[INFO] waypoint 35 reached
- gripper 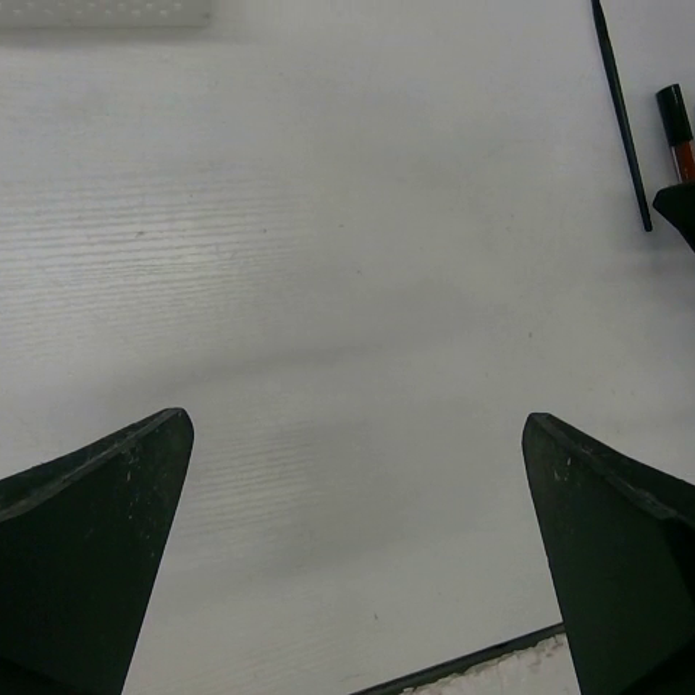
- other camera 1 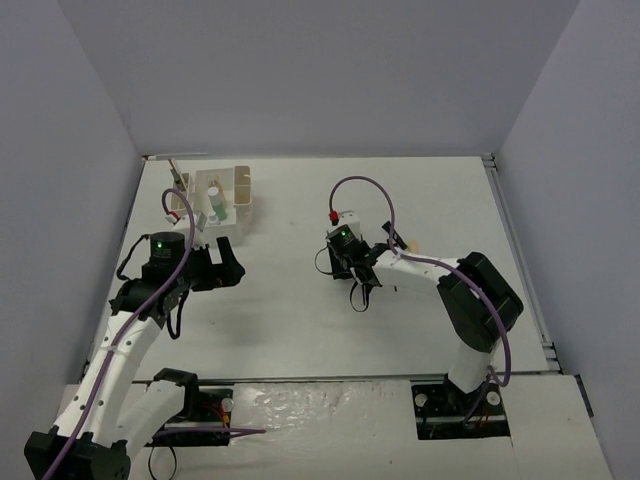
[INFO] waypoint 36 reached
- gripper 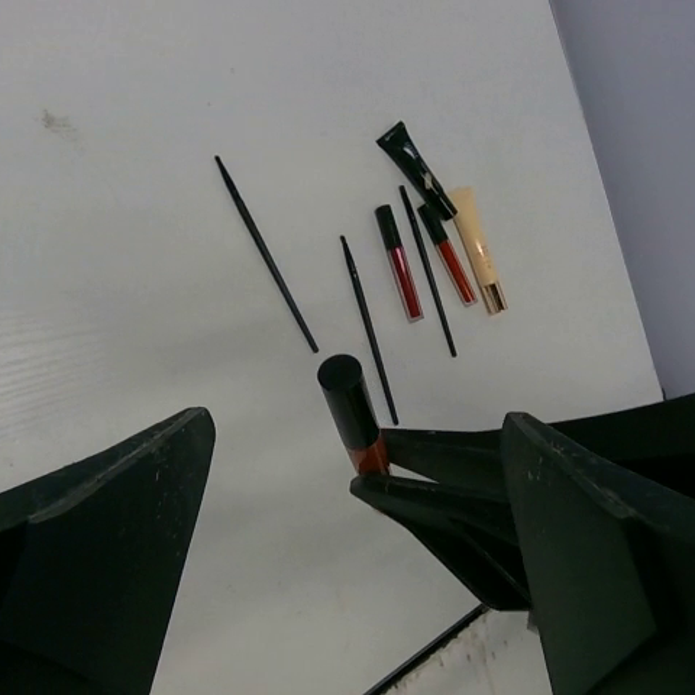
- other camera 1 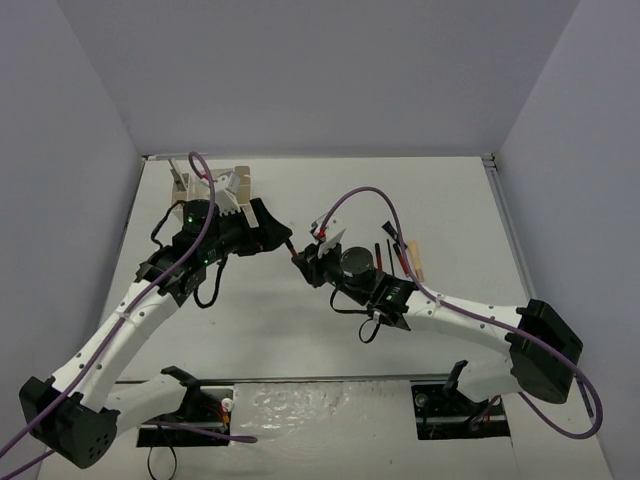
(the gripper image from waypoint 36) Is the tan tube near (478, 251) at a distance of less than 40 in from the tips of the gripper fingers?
yep
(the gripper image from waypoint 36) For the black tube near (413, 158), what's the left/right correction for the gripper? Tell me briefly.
Approximately 1.4 in to the right.
